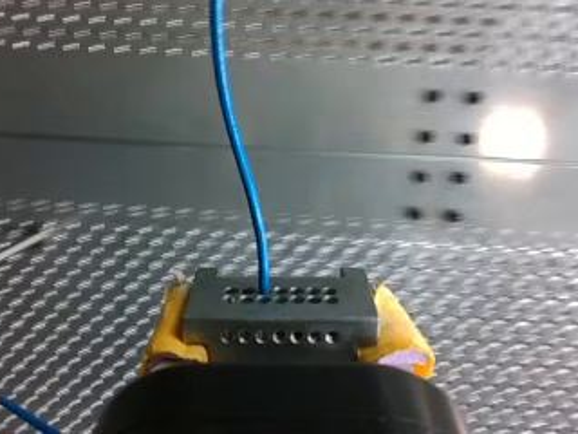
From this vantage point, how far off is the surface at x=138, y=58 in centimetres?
41.5

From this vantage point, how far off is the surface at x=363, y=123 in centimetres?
42.2

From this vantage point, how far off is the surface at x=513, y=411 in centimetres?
47.2

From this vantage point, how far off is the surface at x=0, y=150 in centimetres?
43.3

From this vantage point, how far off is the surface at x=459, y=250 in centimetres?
44.2

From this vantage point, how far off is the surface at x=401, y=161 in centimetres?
42.7

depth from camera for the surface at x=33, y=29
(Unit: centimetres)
41.3

